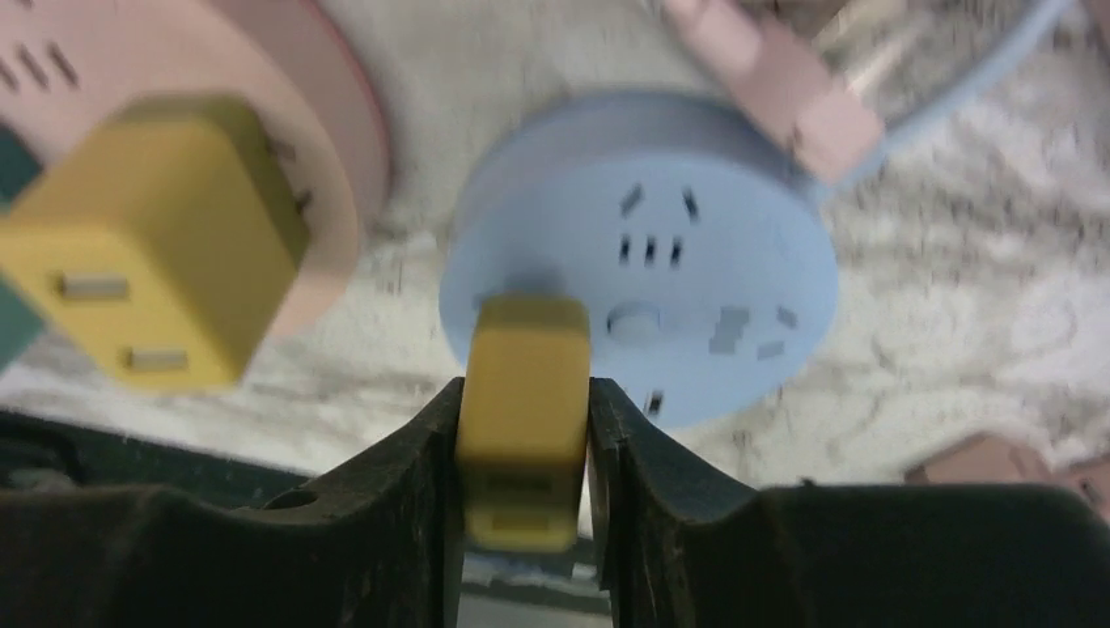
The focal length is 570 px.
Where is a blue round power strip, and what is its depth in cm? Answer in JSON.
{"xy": [638, 209], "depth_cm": 13.0}
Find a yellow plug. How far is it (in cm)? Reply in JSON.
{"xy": [156, 234], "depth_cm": 8.6}
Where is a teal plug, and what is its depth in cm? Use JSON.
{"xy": [21, 323], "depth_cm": 11.7}
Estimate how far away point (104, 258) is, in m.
0.084
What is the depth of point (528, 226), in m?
0.134
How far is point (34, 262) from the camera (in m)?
0.084
